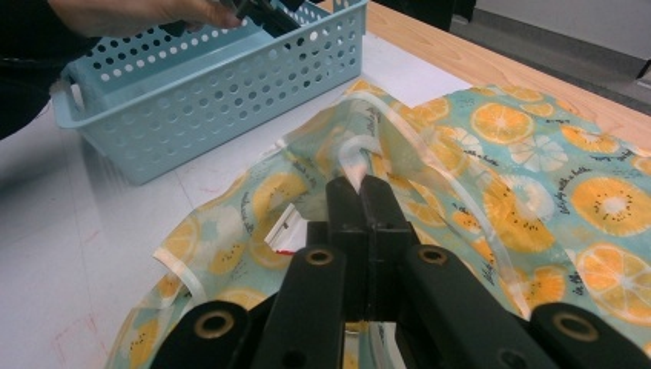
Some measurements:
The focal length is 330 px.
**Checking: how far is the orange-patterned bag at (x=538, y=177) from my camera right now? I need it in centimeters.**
Roughly 25.9 cm from the viewpoint.

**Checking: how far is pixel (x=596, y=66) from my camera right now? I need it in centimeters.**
Depth: 133.6 cm.

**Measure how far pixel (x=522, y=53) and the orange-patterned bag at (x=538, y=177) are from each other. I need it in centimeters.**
Approximately 154.1 cm.

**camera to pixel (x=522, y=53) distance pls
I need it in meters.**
Depth: 1.489 m.

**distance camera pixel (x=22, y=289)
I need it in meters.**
Its depth is about 0.255 m.

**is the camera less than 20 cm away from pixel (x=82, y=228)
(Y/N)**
N

